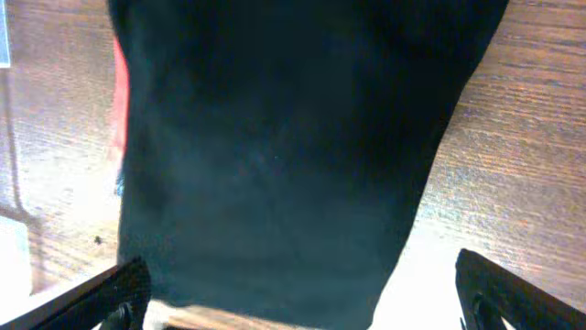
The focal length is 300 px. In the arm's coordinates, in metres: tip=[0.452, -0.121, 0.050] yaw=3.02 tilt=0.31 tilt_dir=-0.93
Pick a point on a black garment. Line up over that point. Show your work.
Black garment: pixel (296, 93)
Where the gripper would land: (313, 215)
Offset right in the picture ≈ -0.009 m
Offset up in the picture ≈ 0.057 m
Picture right, in the arm's axes = (cos(yaw), sin(yaw)) = (cos(3.02), sin(3.02)) = (-0.993, 0.121)
Picture up, in the arm's axes = (-sin(yaw), cos(yaw)) = (-0.121, -0.993)
Move = offset right × picture right + offset up × picture up = -0.009 × (-0.993, 0.121) + 0.057 × (-0.121, -0.993) = (0.002, -0.058) m
Target = tip + move = (0.452, -0.121) + (0.002, -0.058) = (0.454, -0.179) m
Distance to move = √(0.002² + (-0.058)²) = 0.058 m
Lined up before moving (within 0.02 m)? 0.058 ≥ 0.02, so no
